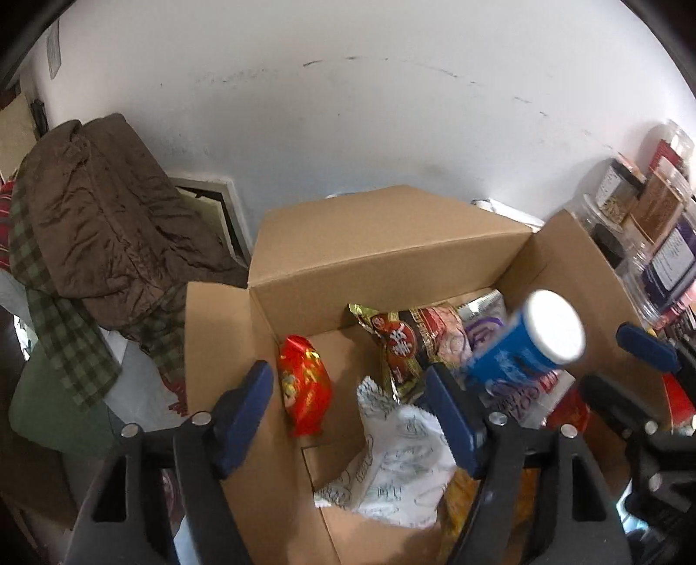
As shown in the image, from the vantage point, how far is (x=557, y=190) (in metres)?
0.28

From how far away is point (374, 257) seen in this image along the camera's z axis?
0.16 metres

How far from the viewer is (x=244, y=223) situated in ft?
2.19

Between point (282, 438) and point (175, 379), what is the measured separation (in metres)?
0.47

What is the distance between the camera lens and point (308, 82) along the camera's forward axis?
0.32 m

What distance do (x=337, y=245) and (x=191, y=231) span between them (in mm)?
519

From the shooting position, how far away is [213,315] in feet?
0.37

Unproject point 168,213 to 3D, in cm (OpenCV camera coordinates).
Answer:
(-40.1, -18.0, 48.5)

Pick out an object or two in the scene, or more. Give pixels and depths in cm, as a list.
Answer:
- white wall (348,109): 34.0 cm
- white patterned packet (400,456): 11.8 cm
- white cap (554,327): 6.8 cm
- small red packet (304,384): 15.6 cm
- open cardboard box (383,257): 16.4 cm

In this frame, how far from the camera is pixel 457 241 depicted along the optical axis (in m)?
0.17

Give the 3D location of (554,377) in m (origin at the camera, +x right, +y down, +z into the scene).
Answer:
(0.149, 0.061, 0.142)

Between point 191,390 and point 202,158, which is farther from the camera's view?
point 202,158

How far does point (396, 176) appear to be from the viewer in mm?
405

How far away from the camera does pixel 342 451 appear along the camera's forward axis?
0.558 feet

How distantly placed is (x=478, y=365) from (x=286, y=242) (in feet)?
0.51

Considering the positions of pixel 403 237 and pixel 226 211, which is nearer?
pixel 403 237

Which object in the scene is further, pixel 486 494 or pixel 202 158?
pixel 202 158

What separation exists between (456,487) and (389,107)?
44.2 cm
